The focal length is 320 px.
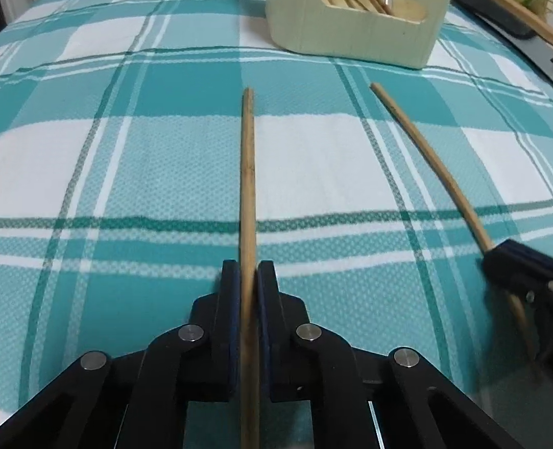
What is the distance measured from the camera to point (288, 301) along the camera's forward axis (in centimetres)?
10.1

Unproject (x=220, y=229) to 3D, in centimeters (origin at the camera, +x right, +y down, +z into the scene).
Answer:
(-2.5, 0.3, 13.9)

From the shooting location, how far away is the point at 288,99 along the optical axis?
19.5cm

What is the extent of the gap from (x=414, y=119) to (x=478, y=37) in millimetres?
360

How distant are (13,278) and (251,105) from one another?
16.8 centimetres

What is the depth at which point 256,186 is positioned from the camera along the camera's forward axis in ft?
0.505

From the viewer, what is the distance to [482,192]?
0.173 m

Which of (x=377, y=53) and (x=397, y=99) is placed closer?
(x=397, y=99)

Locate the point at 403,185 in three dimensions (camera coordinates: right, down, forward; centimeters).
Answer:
(7.2, -2.0, 16.6)

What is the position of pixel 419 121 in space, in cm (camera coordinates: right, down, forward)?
(10.5, -7.1, 20.4)

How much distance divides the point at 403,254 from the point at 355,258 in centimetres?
2.5

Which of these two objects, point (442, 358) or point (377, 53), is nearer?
point (442, 358)

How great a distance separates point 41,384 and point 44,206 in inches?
3.57

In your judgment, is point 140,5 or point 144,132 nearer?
point 144,132

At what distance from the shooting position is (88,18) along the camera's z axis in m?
0.260

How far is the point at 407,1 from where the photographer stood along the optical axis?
0.647 ft

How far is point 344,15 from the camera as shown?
0.205m

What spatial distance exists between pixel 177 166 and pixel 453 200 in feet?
0.517

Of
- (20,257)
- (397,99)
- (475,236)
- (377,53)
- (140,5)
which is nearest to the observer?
(20,257)

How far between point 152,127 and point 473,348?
0.208 meters

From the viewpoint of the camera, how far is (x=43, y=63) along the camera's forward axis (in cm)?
20.3

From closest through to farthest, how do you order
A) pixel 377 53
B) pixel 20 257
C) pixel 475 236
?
pixel 20 257
pixel 475 236
pixel 377 53

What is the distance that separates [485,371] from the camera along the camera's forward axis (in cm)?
11.2
